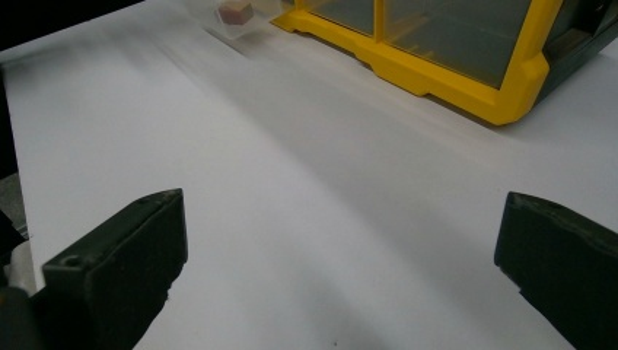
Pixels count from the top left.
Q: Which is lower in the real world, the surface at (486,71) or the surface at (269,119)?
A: the surface at (269,119)
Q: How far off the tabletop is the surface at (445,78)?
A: around 2.4 cm
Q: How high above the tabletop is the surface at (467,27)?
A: around 6.1 cm
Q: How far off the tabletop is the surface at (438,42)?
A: around 4.3 cm
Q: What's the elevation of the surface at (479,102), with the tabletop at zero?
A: around 2.1 cm
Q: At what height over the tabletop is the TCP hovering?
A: around 8.3 cm
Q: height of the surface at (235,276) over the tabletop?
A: around 0.0 cm
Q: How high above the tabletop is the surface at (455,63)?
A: around 3.2 cm
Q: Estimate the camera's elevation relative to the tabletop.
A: around 17.3 cm
